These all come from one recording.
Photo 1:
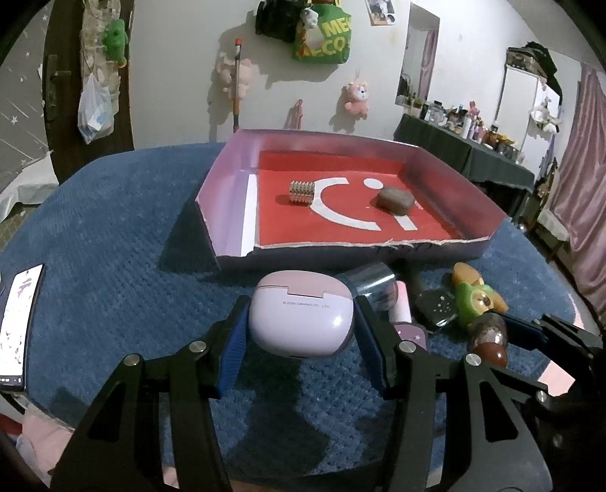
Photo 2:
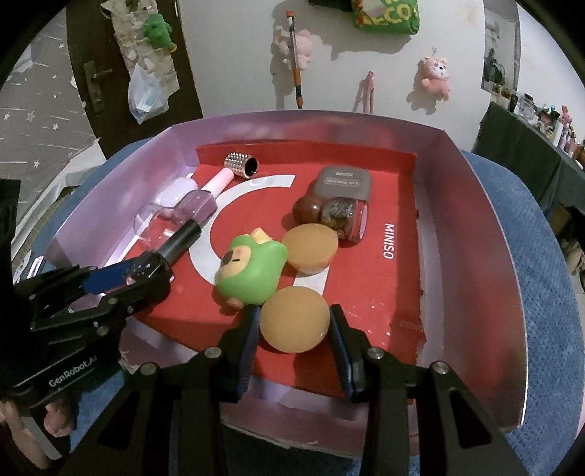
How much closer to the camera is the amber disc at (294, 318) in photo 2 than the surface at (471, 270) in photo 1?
3.3 inches
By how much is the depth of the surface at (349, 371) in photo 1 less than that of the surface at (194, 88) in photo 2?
35.8 inches
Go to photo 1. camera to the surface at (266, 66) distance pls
around 41.5 inches
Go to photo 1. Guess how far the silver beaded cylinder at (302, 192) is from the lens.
around 10.8 inches
